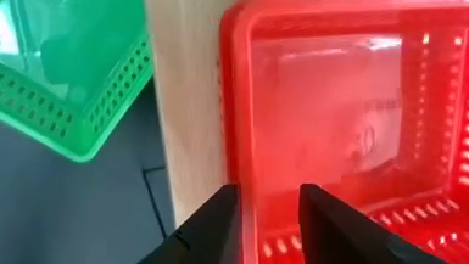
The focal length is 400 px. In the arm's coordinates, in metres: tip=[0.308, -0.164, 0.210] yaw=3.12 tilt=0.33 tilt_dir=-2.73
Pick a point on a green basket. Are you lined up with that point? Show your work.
Green basket: at (22, 37)
Spot straight below the gripper: (174, 103)
Offset right in the picture ≈ -0.100 m
Offset up in the picture ≈ 0.050 m
Picture right, in the arm's axes = (cos(yaw), sin(yaw)) = (cos(3.12), sin(3.12)) = (-1.000, 0.022)
Picture up, in the arm's axes = (-sin(yaw), cos(yaw)) = (-0.022, -1.000)
Move = offset right × picture right + offset up × picture up = -0.100 × (-1.000, 0.022) + 0.050 × (-0.022, -1.000) = (0.099, -0.052) m
Goal = tip + move = (0.308, -0.164) + (0.099, -0.052) = (0.407, -0.216) m
Length of the move = √(0.099² + (-0.052)²) = 0.112 m
Lined up (within 0.02 m)? 0.112 ≥ 0.02, so no
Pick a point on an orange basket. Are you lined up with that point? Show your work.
Orange basket: at (416, 100)
Spot straight below the gripper: (174, 103)
Offset right in the picture ≈ 0.092 m
Offset up in the picture ≈ 0.019 m
Picture right, in the arm's axes = (cos(yaw), sin(yaw)) = (cos(3.12), sin(3.12)) = (-1.000, 0.022)
Picture up, in the arm's axes = (-sin(yaw), cos(yaw)) = (-0.022, -1.000)
Move = offset right × picture right + offset up × picture up = 0.092 × (-1.000, 0.022) + 0.019 × (-0.022, -1.000) = (-0.092, -0.017) m
Goal = tip + move = (0.308, -0.164) + (-0.092, -0.017) = (0.216, -0.181) m
Length of the move = √((-0.092)² + (-0.017)²) = 0.094 m
Lined up (within 0.02 m)? 0.094 ≥ 0.02, so no
